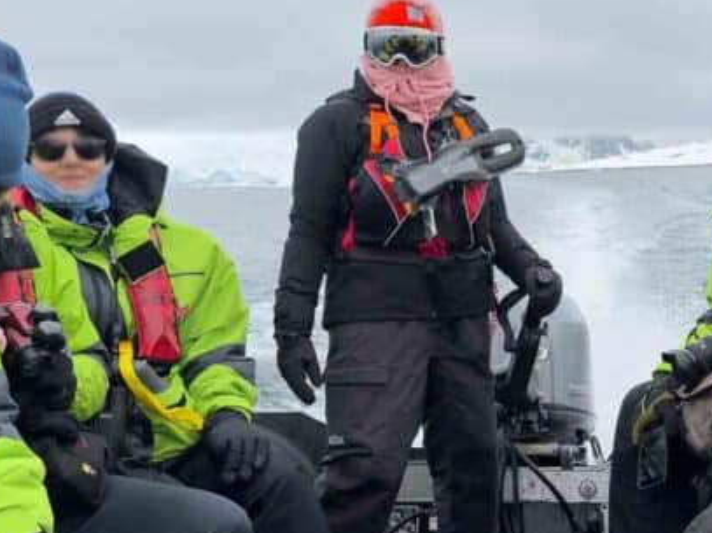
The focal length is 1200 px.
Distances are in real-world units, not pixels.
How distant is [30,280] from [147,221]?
21.0 inches

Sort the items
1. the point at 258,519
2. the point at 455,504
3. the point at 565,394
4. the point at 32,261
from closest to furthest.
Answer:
the point at 32,261, the point at 258,519, the point at 455,504, the point at 565,394

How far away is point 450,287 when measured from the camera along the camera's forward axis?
10.8 ft

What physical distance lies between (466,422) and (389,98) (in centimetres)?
93

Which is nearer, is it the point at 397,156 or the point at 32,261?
the point at 32,261

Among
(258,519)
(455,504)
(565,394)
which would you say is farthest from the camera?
(565,394)

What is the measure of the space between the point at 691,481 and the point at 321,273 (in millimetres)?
1154

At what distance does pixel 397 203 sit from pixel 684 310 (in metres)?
5.17

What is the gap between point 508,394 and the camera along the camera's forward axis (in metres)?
3.86

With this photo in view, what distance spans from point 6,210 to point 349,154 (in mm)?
1191

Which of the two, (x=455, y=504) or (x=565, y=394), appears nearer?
(x=455, y=504)

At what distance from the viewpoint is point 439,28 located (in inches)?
134

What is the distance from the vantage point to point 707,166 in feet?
87.4

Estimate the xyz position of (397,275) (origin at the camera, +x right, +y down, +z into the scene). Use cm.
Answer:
(12, 2, 328)

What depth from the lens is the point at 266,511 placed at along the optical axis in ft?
9.32

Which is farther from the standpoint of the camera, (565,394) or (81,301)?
(565,394)

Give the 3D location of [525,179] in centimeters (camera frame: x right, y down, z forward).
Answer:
(289, -149, 2027)

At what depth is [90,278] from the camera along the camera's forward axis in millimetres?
2924

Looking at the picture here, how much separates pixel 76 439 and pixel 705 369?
155 cm

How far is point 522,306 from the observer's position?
4.66m

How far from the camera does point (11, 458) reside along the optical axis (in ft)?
5.92

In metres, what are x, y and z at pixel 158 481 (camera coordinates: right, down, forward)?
(-0.45, 0.50, 2.81)

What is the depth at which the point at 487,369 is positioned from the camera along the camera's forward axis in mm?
3396
